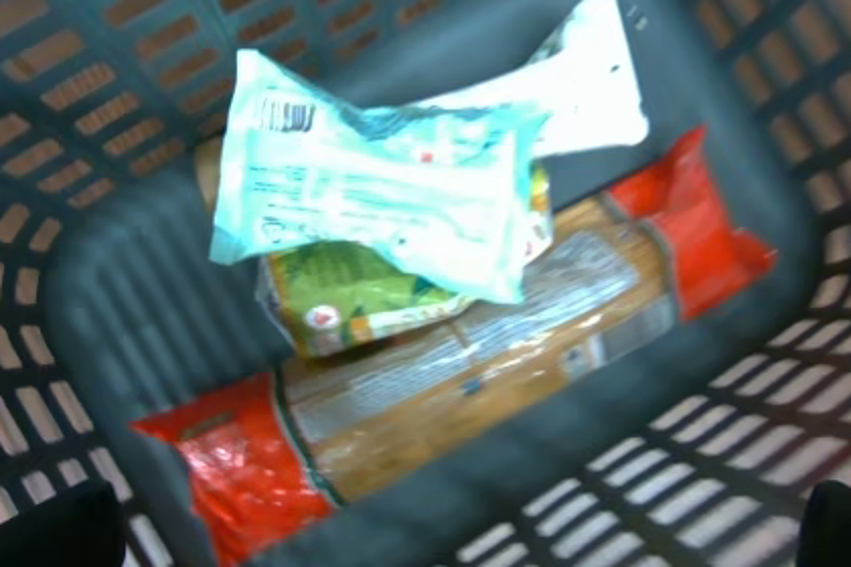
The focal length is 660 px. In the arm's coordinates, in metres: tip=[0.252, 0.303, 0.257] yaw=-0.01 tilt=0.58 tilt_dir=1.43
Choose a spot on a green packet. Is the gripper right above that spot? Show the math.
Green packet: at (341, 300)
Where the gripper would land: (409, 416)
Offset right in the image ≈ -0.030 m
Offset up in the image ≈ 0.050 m
Image right, in the arm's axes = (cos(yaw), sin(yaw)) = (cos(-0.01), sin(-0.01)) = (1.000, -0.010)
Image up, in the arm's axes = (-sin(yaw), cos(yaw)) = (0.010, 1.000)
Move = offset right × image right + offset up × image up = -0.030 × (1.000, -0.010) + 0.050 × (0.010, 1.000) = (-0.029, 0.050) m
Target = tip + move = (0.252, 0.303) + (-0.029, 0.050) = (0.223, 0.353) m
Length of the move = √((-0.029)² + 0.050²) = 0.058 m
Lined up (within 0.02 m)? 0.058 ≥ 0.02, so no
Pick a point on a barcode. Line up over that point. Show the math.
Barcode: at (282, 118)
Where the gripper would land: (409, 416)
Offset right in the image ≈ -0.053 m
Offset up in the image ≈ 0.120 m
Image right, in the arm's axes = (cos(yaw), sin(yaw)) = (cos(-0.01), sin(-0.01)) = (1.000, -0.010)
Image up, in the arm's axes = (-sin(yaw), cos(yaw)) = (0.010, 1.000)
Move = offset right × image right + offset up × image up = -0.053 × (1.000, -0.010) + 0.120 × (0.010, 1.000) = (-0.052, 0.121) m
Target = tip + move = (0.252, 0.303) + (-0.052, 0.121) = (0.200, 0.424) m
Length of the move = √((-0.052)² + 0.121²) = 0.132 m
Lined up to begin with (within 0.02 m)? 0.132 ≥ 0.02, so no
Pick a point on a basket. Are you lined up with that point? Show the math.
Basket: at (23, 314)
Where the gripper would land: (409, 416)
Offset right in the image ≈ -0.172 m
Offset up in the image ≈ 0.043 m
Image right, in the arm's axes = (cos(yaw), sin(yaw)) = (cos(-0.01), sin(-0.01)) = (1.000, -0.010)
Image up, in the arm's axes = (-sin(yaw), cos(yaw)) = (0.010, 1.000)
Move = offset right × image right + offset up × image up = -0.172 × (1.000, -0.010) + 0.043 × (0.010, 1.000) = (-0.172, 0.045) m
Target = tip + move = (0.252, 0.303) + (-0.172, 0.045) = (0.080, 0.348) m
Length of the move = √((-0.172)² + 0.045²) = 0.178 m
Lined up (within 0.02 m)? 0.178 ≥ 0.02, so no
